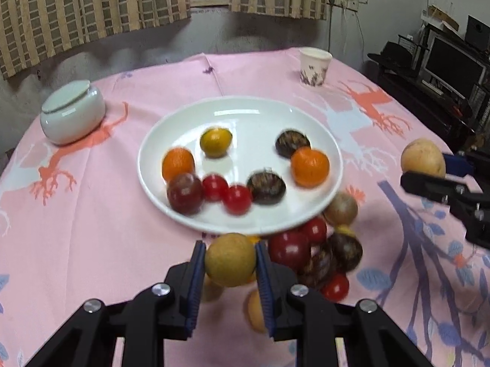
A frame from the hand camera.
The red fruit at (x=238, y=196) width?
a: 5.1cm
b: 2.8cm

b: 2.8cm

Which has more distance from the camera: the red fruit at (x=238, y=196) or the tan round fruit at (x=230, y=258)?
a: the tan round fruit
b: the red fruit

b: the red fruit

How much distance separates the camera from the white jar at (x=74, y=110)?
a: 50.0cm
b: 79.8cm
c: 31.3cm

c: 31.3cm

